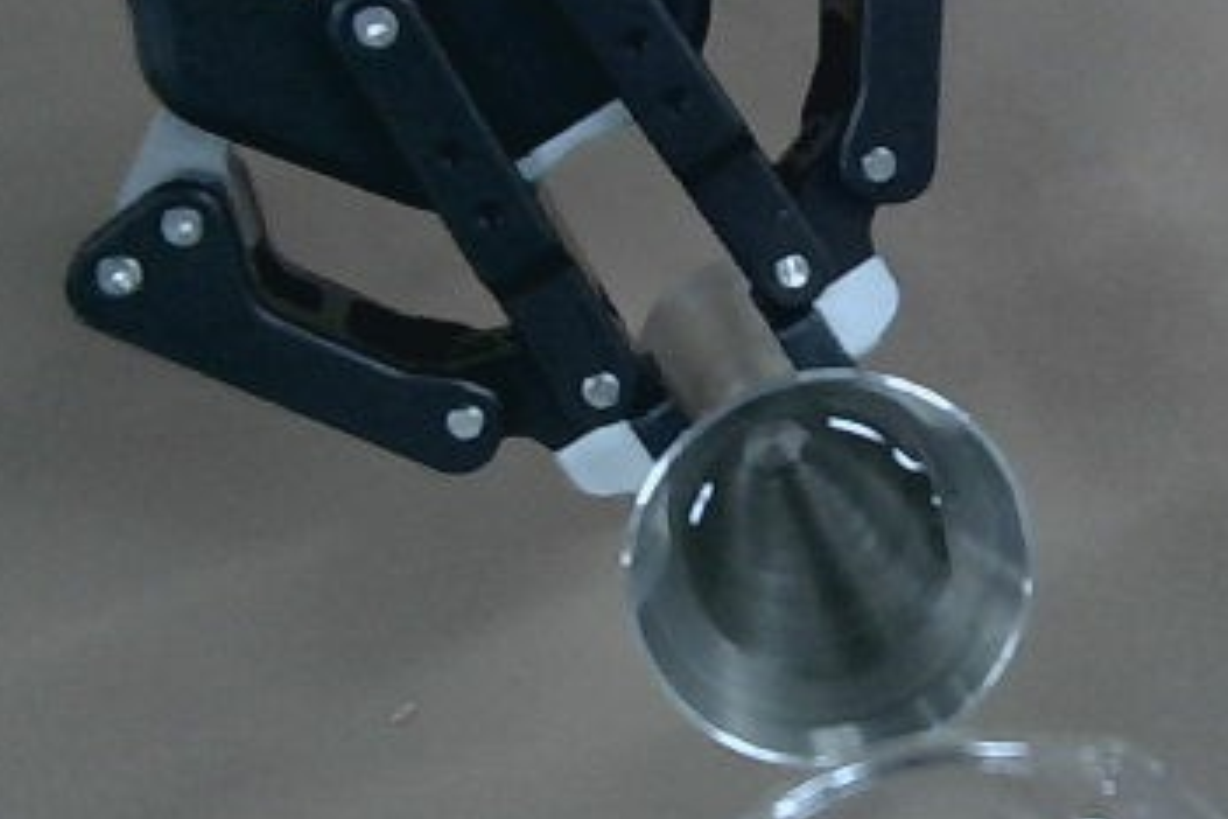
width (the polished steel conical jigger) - 5 centimeters
